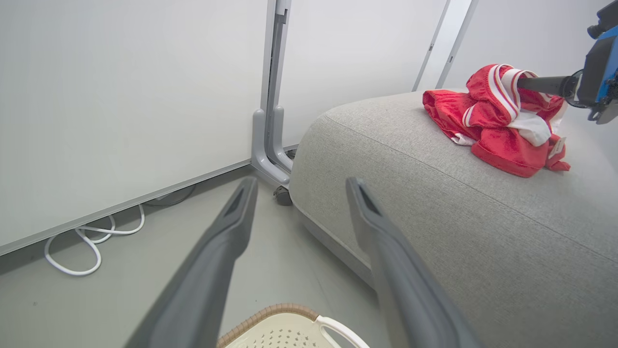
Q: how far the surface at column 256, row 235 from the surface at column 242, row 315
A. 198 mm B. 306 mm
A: A. 198 mm
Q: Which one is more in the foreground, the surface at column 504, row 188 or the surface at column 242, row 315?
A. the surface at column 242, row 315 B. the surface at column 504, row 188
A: B. the surface at column 504, row 188
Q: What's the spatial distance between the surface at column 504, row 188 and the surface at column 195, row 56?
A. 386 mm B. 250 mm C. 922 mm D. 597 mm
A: D. 597 mm
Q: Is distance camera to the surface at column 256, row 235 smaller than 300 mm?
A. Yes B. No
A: B. No
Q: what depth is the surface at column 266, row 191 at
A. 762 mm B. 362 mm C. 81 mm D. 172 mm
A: A. 762 mm
